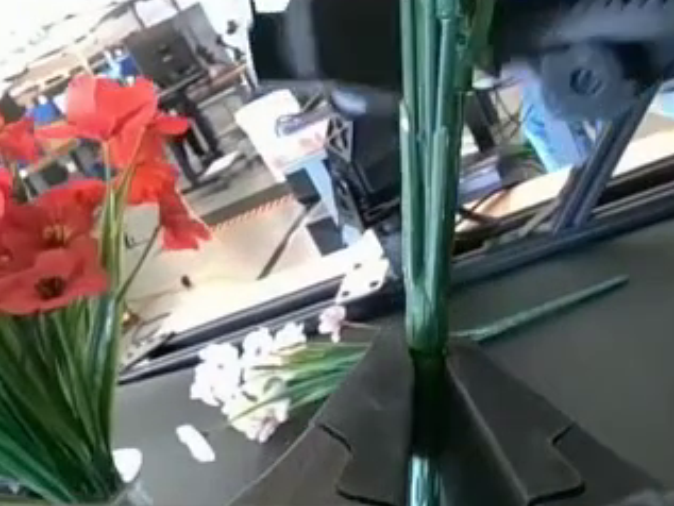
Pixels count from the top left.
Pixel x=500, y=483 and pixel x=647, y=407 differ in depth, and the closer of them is pixel x=500, y=483.
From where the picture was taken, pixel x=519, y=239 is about 22.8 in away.
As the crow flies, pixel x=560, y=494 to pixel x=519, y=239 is 21.1 in.
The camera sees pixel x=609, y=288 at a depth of 19.1 in.
